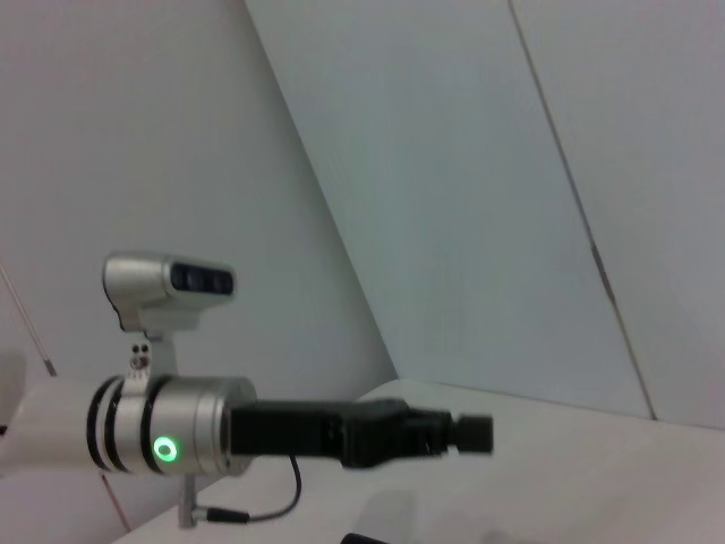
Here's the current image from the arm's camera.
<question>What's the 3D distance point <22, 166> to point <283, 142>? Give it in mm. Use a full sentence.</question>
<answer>Between point <22, 166> and point <283, 142>, the distance is 298 mm.</answer>
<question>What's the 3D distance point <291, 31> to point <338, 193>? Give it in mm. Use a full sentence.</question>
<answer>Between point <291, 31> and point <338, 193>, the distance is 195 mm.</answer>
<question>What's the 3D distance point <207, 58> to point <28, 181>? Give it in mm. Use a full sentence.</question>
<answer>Between point <207, 58> and point <28, 181>, the distance is 248 mm.</answer>
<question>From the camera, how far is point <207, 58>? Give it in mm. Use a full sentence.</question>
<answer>In camera coordinates, point <207, 58> has a depth of 823 mm.</answer>
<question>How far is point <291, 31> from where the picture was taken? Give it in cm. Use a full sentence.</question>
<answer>The distance from the camera to point <291, 31> is 79.2 cm.</answer>
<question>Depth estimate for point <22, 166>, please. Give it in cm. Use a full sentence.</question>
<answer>From the lens, point <22, 166> is about 73.3 cm away.</answer>
